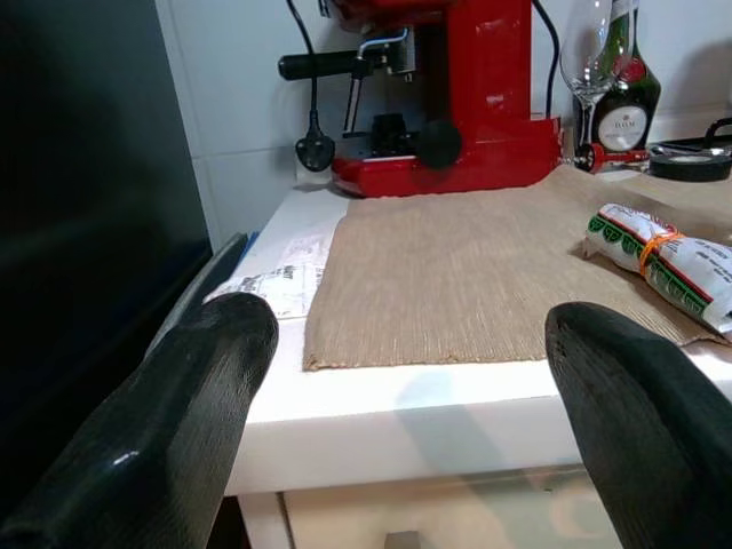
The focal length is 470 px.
[request] Of the packet at (668,257) and point (554,188), which has the smaller depth?
Options: the packet at (668,257) | point (554,188)
[reply] the packet at (668,257)
[request] camera to point (665,254) distance pls
Options: 22.0 centimeters | 11.3 centimeters | 42.9 centimeters
[reply] 22.0 centimeters
[request] Not the pixel distance, the real one: how far is the packet at (668,257) from point (229,192)?
Options: 59.6 centimeters | 127.3 centimeters | 272.0 centimeters | 27.9 centimeters
[reply] 59.6 centimeters
